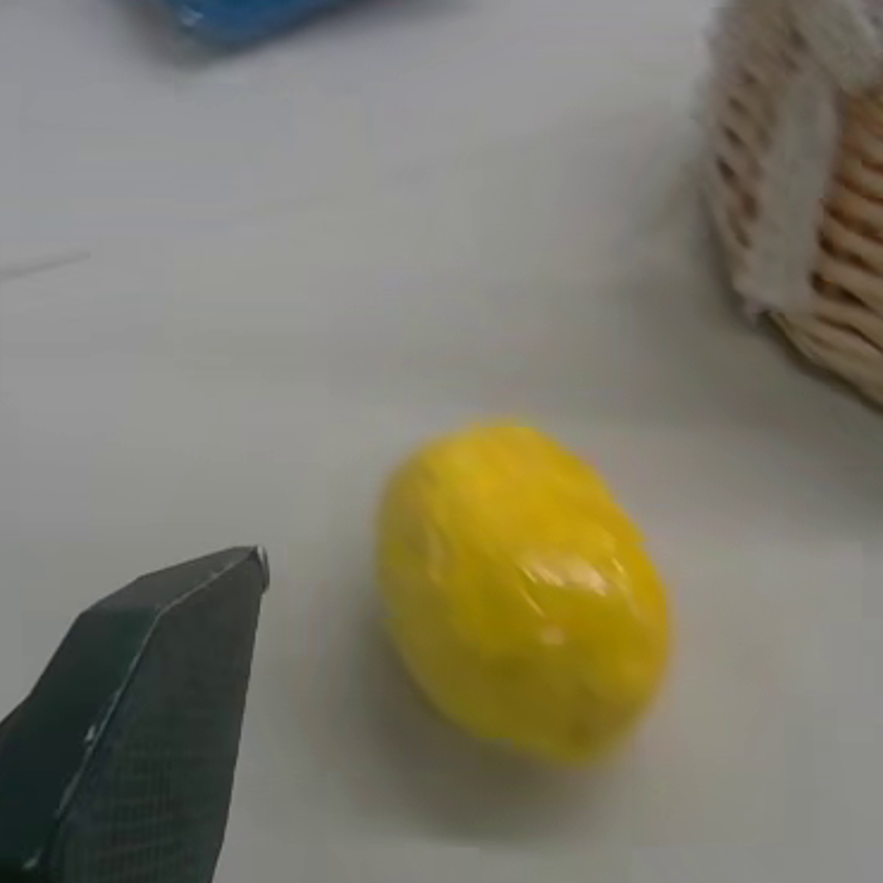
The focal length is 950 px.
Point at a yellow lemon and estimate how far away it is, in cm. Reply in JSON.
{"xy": [519, 585], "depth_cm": 15.8}
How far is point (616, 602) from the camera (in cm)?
15.9
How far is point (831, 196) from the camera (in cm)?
23.7
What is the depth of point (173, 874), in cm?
7.2
